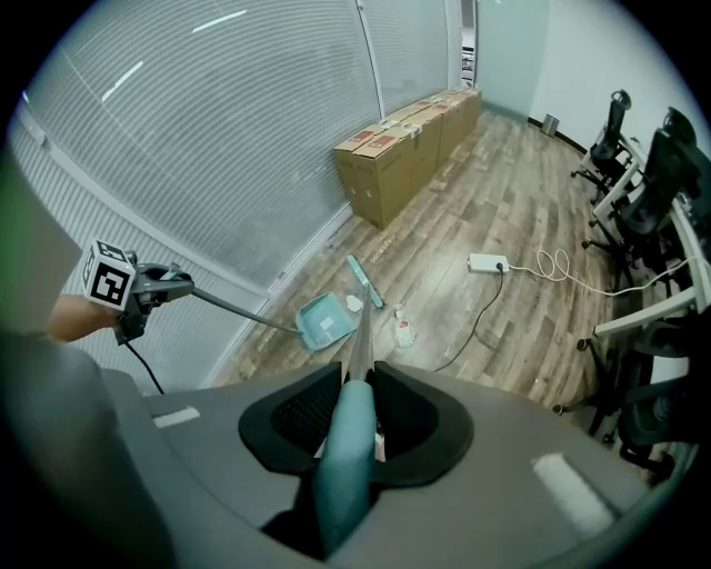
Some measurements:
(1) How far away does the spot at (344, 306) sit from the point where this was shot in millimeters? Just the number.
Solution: 839
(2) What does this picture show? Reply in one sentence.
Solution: It is a fisheye view of an office floor being swept, with one gripper on a long handle in the foreground, another holding a second handle at the left, and boxes and office chairs around the room.
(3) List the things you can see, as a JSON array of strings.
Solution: ["dustpan", "broom", "crumpled litter", "cardboard boxes", "white power strip", "cables", "office chairs", "desk", "wood-look floor", "glass partition with blinds", "gripper with marker cube", "gripper jaws"]
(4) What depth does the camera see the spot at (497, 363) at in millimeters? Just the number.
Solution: 589
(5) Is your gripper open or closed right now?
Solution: Its jaws are closed around a teal handle.
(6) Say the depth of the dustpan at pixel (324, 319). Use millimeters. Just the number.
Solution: 829
